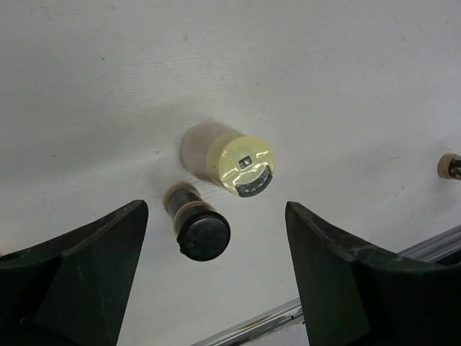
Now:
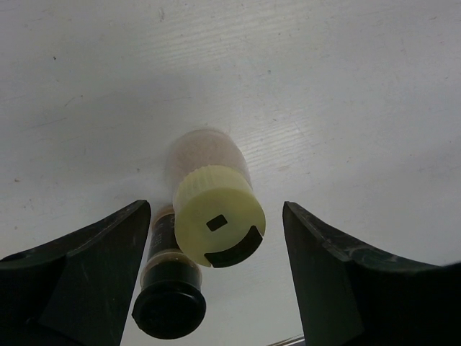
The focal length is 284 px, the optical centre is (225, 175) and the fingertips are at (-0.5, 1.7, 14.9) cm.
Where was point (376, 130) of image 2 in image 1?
[327, 132]
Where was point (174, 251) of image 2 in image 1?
[196, 201]
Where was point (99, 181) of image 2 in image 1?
[124, 160]
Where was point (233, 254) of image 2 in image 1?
[253, 187]
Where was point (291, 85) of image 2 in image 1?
[271, 95]
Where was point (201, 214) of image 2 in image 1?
[235, 155]
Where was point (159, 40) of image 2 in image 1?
[183, 54]
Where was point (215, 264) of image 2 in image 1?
[240, 193]
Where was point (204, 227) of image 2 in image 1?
[237, 164]
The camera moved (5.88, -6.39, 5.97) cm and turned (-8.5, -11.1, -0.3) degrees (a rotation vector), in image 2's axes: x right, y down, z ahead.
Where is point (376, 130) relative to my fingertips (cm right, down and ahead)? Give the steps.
Same point in image 1: (327, 132)
Lens distortion: small
Corrected for the turn = (327, 132) rotated by (8.5, 11.1, 0.3) degrees = (400, 82)
Shift in y = 82 - 130 = -48 px
Pixels from centre = 82 - 175 = -93 px
Depth = (focal length * move down - pixels from centre * move ahead) / shift = (284 * (-6.39) - (-93) * 5.97) / (-48) = (-1814.76 - (-555.21)) / (-48) = -1259.55 / (-48) = 26.2 cm
Right of the camera ≈ 14.1 cm
Down from the camera ≈ -4.2 cm
From the fingertips = (right, down, depth) - fingertips = (14.1, -4.2, 26.2) - (-0.5, 1.7, 14.9) = (14.6, -5.9, 11.3) cm
Between the fingers? no
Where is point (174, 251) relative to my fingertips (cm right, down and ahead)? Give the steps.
Same point in image 1: (196, 201)
Lens distortion: small
Corrected for the turn = (196, 201) rotated by (8.5, 11.1, 0.3) degrees = (251, 159)
Shift in y = 159 - 251 = -92 px
Pixels from centre = 159 - 175 = -16 px
Depth = (focal length * move down - pixels from centre * move ahead) / shift = (284 * (-6.39) - (-16) * 5.97) / (-92) = (-1814.76 - (-95.52)) / (-92) = -1719.24 / (-92) = 18.7 cm
Right of the camera = (x - centre x) * depth / focal length = (174 - 225) * 18.7 / 284 = -3.4 cm
Down from the camera = (y - centre y) * depth / focal length = (251 - 175) * 18.7 / 284 = 5.0 cm
From the fingertips = (right, down, depth) - fingertips = (-3.4, 5.0, 18.7) - (-0.5, 1.7, 14.9) = (-2.9, 3.3, 3.8) cm
Between the fingers? no
